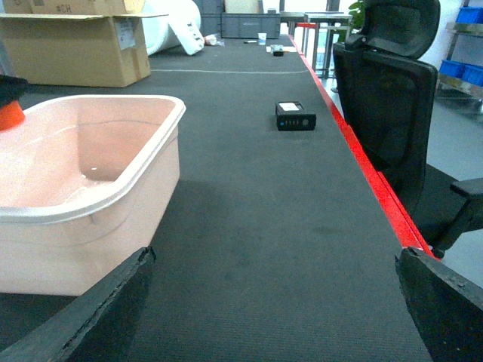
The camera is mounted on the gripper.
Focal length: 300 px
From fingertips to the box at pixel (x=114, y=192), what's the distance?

19.9 centimetres.

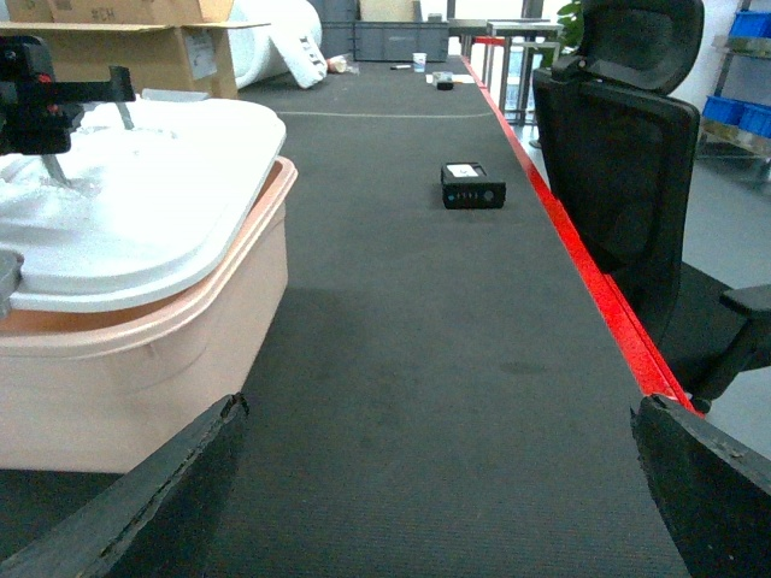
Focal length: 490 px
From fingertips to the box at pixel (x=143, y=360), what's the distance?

21.4 centimetres.

